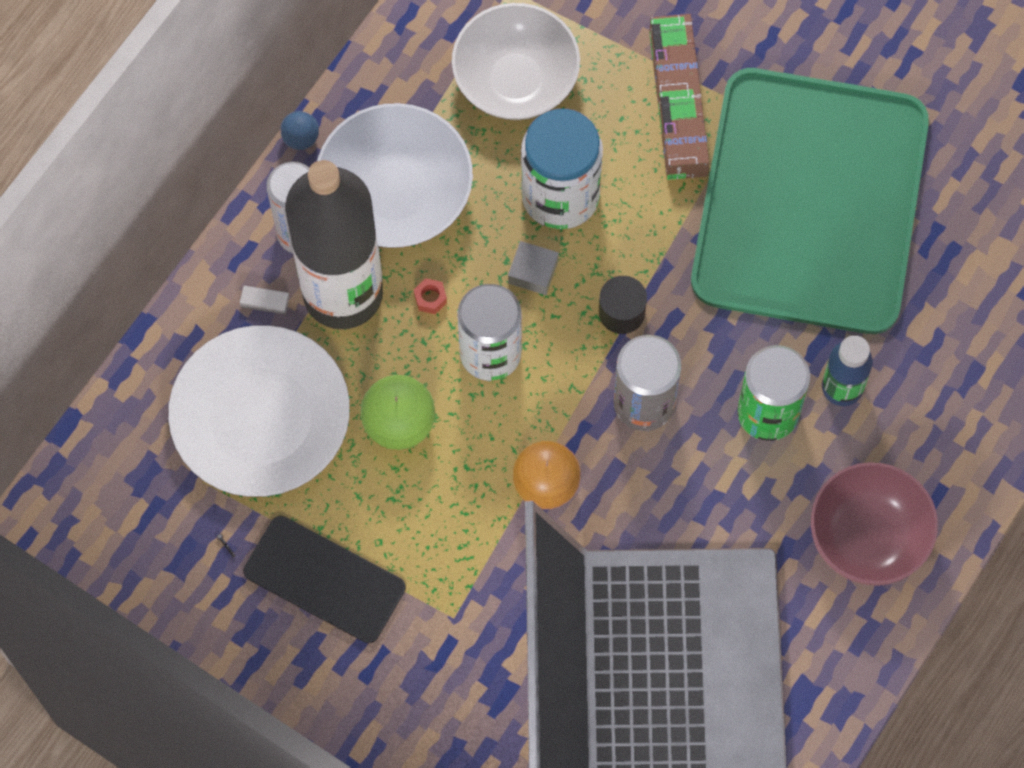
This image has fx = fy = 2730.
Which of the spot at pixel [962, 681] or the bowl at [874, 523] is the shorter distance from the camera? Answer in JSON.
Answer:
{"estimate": "bowl at [874, 523]"}
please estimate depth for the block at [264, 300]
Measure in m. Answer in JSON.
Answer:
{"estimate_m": 2.94}
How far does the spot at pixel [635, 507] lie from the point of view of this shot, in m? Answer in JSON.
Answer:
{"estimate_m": 2.88}
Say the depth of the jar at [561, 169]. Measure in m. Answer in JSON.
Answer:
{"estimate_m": 2.86}
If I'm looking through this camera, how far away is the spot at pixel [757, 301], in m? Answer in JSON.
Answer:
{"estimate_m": 2.95}
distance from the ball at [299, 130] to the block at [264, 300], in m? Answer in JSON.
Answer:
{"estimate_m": 0.19}
